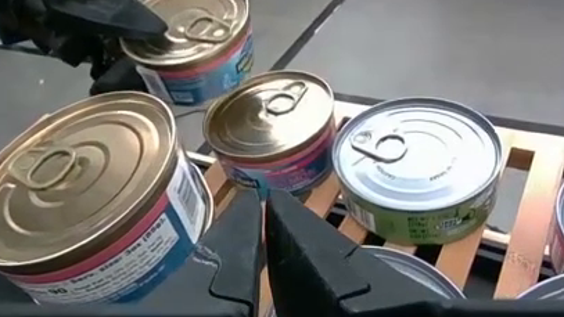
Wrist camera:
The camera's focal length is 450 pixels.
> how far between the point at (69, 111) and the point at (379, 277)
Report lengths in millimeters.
167
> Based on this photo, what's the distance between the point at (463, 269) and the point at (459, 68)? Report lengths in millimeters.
2043
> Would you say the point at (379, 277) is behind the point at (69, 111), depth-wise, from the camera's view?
no
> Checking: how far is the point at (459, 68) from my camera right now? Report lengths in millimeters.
2102
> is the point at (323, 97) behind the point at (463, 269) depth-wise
yes
